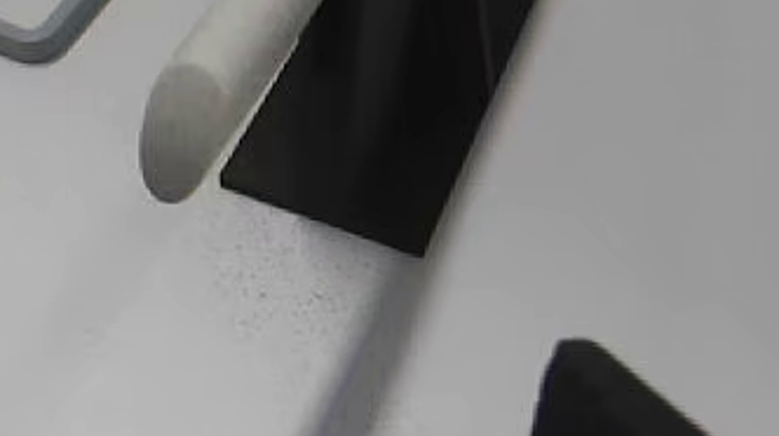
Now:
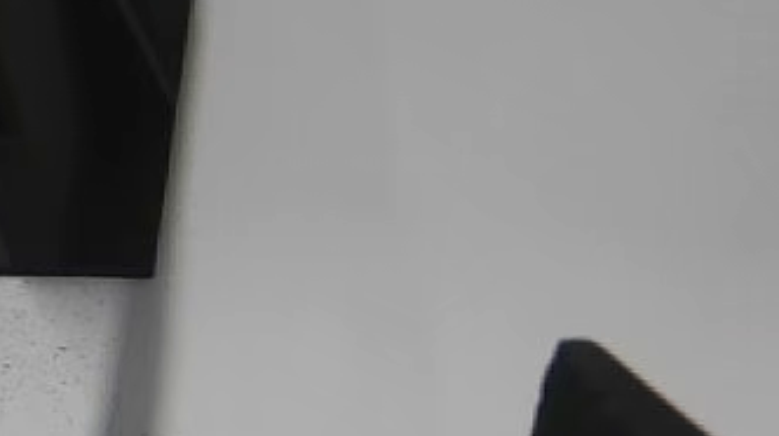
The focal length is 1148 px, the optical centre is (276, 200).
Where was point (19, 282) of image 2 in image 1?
[295, 219]
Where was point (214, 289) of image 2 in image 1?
[480, 288]
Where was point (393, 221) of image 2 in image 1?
[683, 281]
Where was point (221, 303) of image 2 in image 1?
[483, 304]
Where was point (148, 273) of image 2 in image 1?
[419, 251]
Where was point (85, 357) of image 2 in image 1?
[337, 311]
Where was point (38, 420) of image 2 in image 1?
[277, 355]
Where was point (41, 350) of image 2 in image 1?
[297, 290]
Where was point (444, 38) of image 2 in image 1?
out of view
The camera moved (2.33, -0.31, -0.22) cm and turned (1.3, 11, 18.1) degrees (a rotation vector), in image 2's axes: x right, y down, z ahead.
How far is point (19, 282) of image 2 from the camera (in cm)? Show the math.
In image 1: (295, 219)
Lens distortion: small
Without the rotation = (295, 219) rotated by (-1.3, -11, -18.1) degrees = (85, 273)
Parallax in x = 85 − 19 = 66 px
Pixels from centre = 85 − 276 = -191 px
Depth = (focal length × move right − pixels from centre × move ahead) ÷ parallax = (1148 × 2.33 − (-191) × (-0.22)) ÷ 66 = (2674.84 − 42.02) ÷ 66 = 2632.82 ÷ 66 = 39.9 cm
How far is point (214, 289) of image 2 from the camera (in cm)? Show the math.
In image 1: (480, 288)
Lens distortion: small
Without the rotation = (480, 288) rotated by (-1.3, -11, -18.1) degrees = (282, 280)
Parallax in x = 282 − 214 = 68 px
Pixels from centre = 282 − 276 = 6 px
Depth = (focal length × move right − pixels from centre × move ahead) ÷ parallax = (1148 × 2.33 − 6 × (-0.22)) ÷ 68 = (2674.84 − (-1.32)) ÷ 68 = 2676.16 ÷ 68 = 39.4 cm
